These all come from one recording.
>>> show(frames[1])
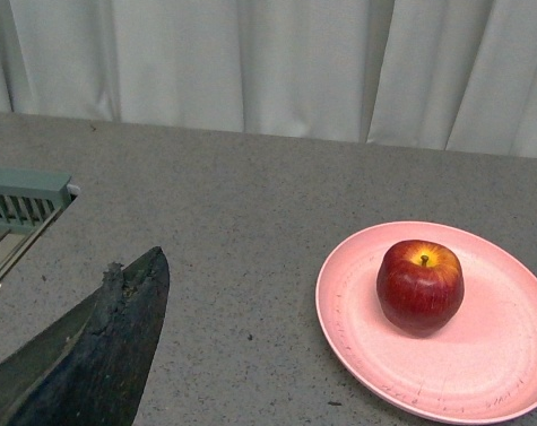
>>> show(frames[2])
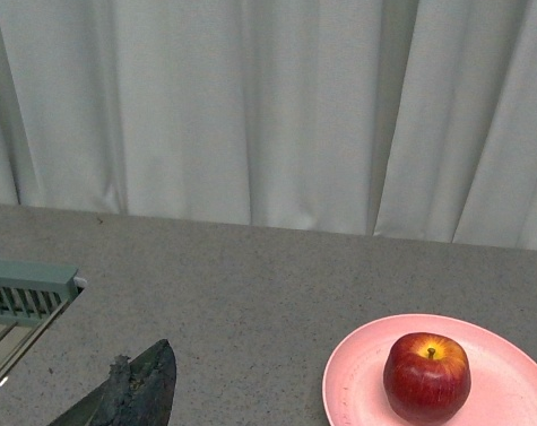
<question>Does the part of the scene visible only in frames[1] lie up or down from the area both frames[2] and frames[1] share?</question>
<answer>down</answer>
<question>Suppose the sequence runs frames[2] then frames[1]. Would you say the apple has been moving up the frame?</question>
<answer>yes</answer>
